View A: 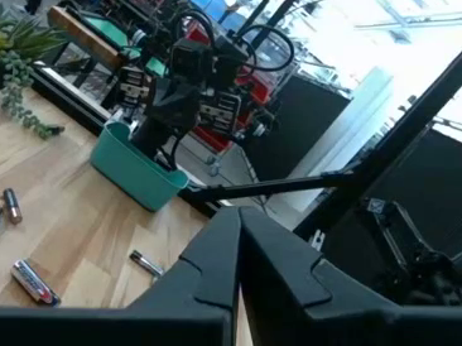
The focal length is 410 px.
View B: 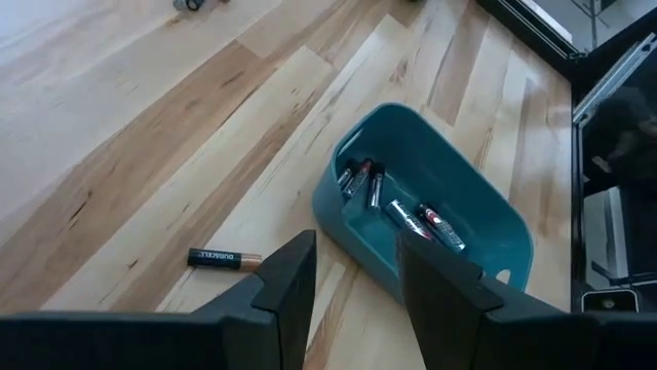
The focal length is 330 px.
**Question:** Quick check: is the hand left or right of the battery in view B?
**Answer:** left

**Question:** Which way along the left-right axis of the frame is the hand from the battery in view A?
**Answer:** right

